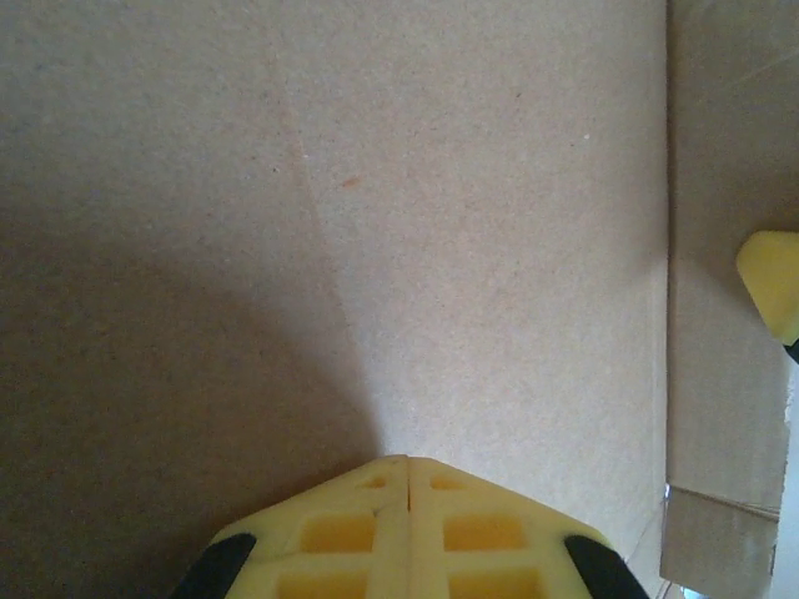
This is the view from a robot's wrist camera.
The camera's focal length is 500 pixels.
Operator: I'm teleoperating. How do I nudge the gripper in its own frame to get to the cardboard at (733,49)?
Robot: The cardboard at (733,49) is 4 inches right, 3 inches up and 5 inches forward.
